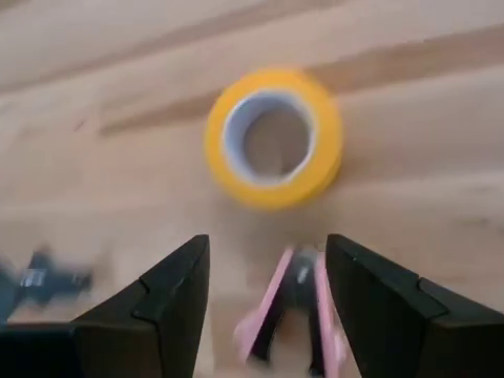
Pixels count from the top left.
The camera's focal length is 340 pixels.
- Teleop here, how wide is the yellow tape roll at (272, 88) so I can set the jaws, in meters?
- about 0.064 m
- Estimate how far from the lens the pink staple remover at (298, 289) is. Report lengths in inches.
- about 6.6 in
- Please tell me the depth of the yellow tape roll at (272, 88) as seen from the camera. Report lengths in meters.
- about 0.152 m
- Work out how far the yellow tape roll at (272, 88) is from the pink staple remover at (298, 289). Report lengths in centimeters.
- about 9.7 cm
